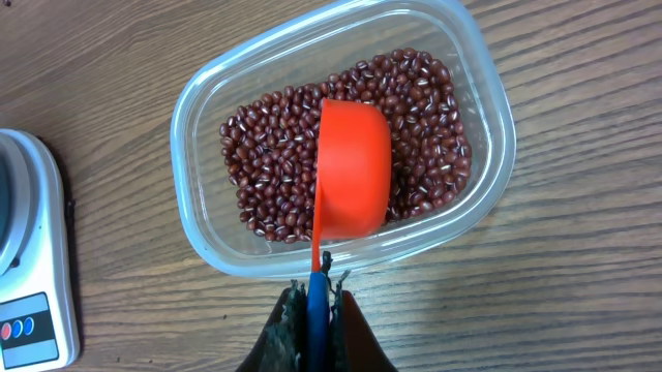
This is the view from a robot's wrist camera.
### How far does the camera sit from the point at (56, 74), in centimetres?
Approx. 33.7 centimetres.

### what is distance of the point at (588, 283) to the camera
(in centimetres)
Approx. 17.5 centimetres.

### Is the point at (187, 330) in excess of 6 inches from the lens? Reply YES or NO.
YES.

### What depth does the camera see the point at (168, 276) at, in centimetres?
Approx. 26.2 centimetres.

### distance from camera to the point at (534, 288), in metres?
Approx. 0.183 metres.

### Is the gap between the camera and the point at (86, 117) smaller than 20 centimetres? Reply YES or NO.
NO.

